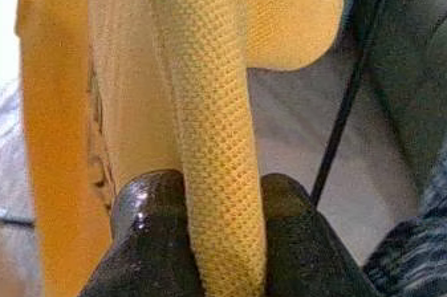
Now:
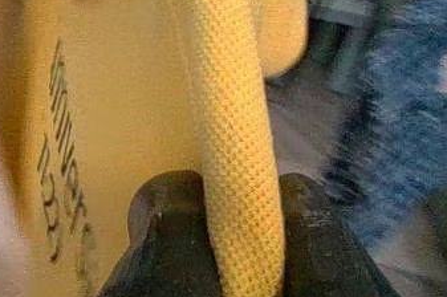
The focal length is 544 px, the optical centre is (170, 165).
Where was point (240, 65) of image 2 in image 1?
moved
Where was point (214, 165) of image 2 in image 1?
moved
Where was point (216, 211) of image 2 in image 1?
moved
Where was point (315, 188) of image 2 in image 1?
on the gripper
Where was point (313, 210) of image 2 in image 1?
on the gripper
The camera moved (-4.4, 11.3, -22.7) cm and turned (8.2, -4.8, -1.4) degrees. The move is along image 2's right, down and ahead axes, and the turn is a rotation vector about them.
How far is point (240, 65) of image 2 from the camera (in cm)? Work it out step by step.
Match in image 1: it moved, so can't triangulate
Estimated depth: about 7.4 cm
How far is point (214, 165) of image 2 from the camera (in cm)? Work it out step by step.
Match in image 1: it moved, so can't triangulate
Estimated depth: about 7.1 cm
